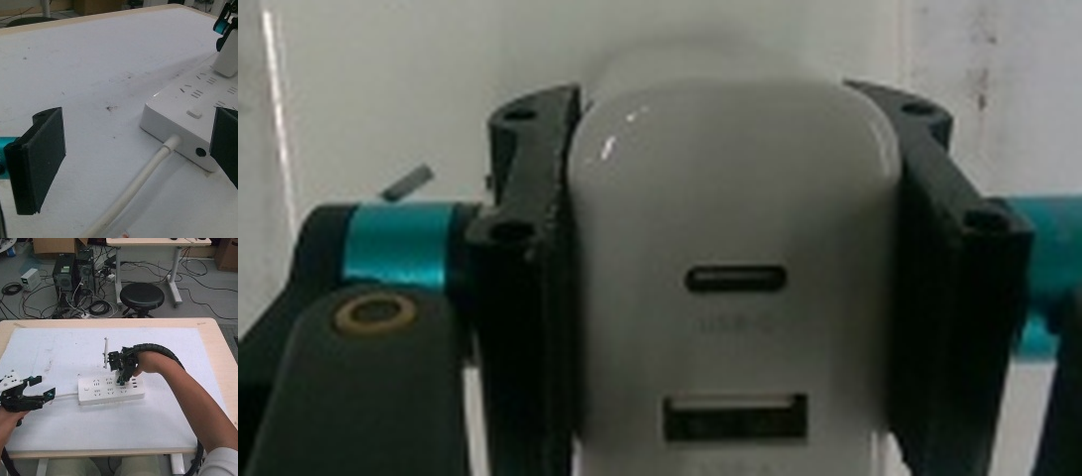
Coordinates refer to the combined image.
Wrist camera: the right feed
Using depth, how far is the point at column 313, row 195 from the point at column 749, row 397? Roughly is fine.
around 7 cm
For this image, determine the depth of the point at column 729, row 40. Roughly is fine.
around 12 cm
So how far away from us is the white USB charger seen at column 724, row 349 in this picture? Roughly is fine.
around 10 cm
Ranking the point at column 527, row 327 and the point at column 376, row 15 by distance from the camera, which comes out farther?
the point at column 376, row 15
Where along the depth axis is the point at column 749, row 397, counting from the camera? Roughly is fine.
around 10 cm
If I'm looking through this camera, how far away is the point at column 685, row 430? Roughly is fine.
around 10 cm
